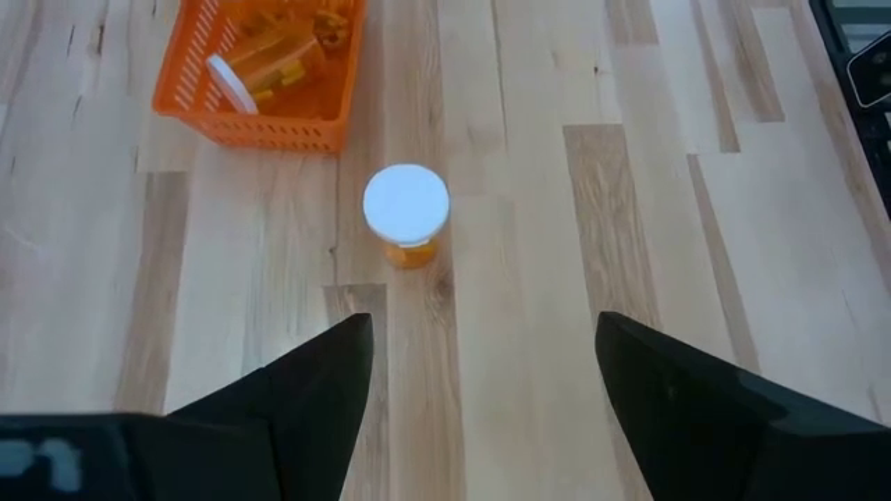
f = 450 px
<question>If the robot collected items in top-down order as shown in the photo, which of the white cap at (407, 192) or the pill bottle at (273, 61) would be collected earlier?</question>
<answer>The pill bottle</answer>
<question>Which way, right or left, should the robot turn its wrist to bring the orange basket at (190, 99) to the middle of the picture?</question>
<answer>Left</answer>
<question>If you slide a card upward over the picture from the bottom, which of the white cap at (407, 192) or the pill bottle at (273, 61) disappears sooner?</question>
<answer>The white cap</answer>
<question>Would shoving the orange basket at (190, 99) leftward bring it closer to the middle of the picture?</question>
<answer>No</answer>
